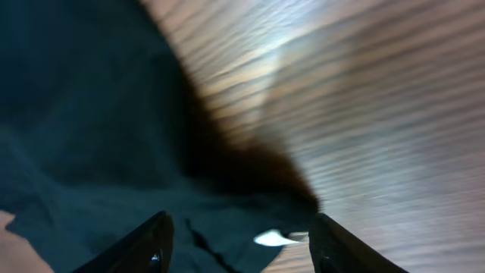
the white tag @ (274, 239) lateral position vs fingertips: right: 0.028 m
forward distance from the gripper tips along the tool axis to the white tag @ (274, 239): 0.076 m
